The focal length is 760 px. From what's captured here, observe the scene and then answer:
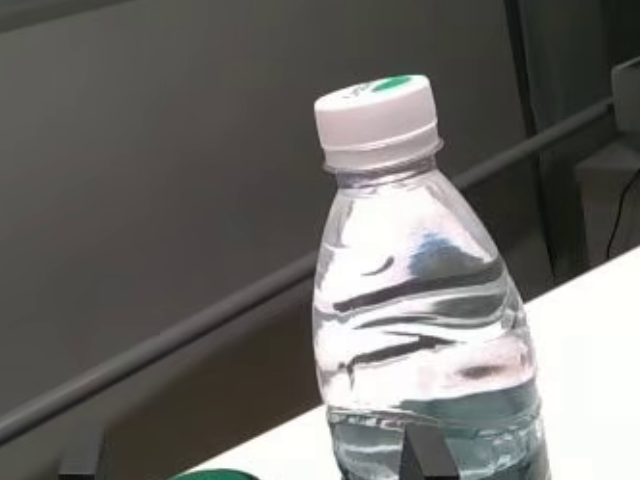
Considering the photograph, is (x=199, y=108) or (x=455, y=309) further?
(x=199, y=108)

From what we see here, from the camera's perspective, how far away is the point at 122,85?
835 millimetres

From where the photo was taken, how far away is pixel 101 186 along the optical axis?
835mm

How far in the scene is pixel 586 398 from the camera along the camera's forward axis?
45.1cm

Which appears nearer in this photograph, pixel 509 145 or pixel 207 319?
pixel 207 319

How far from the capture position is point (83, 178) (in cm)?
82.0

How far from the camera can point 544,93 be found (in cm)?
133.3

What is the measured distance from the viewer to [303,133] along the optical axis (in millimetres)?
1014

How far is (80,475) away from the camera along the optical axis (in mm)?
148

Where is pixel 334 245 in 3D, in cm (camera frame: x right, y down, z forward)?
(0.4, 0.2, 22.7)

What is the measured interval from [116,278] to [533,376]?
70.2cm

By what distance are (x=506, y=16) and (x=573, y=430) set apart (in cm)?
95.9

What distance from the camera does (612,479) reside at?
38.5 cm

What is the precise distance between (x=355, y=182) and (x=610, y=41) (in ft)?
4.409

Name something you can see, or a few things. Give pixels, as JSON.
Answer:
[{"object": "water bottle", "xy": [428, 378]}]

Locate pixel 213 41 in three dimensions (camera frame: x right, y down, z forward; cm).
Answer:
(-13.0, -24.0, 90.6)

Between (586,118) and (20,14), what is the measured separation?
87.7 cm

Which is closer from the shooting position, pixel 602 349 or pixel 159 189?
pixel 602 349
